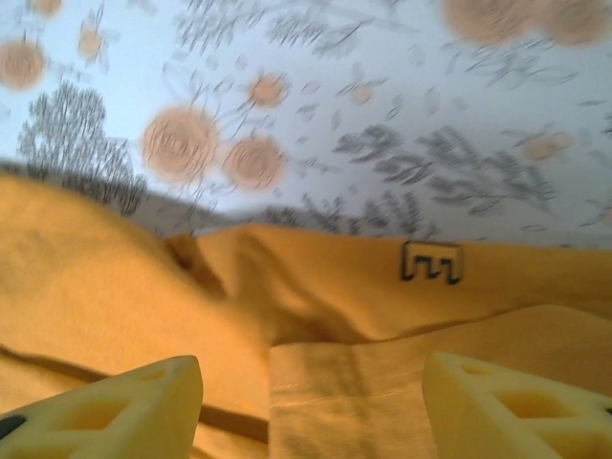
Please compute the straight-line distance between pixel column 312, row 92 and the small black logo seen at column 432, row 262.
10.3 centimeters
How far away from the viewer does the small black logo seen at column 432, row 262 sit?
15.9 centimeters
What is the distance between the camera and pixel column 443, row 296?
15.8 centimeters
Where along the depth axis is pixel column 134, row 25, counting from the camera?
20.1 centimeters
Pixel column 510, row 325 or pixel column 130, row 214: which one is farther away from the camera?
pixel column 130, row 214
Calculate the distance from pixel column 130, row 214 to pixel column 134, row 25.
10.4 centimeters
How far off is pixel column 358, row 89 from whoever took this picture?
18.8 centimeters
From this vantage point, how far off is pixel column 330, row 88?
18.9 centimeters
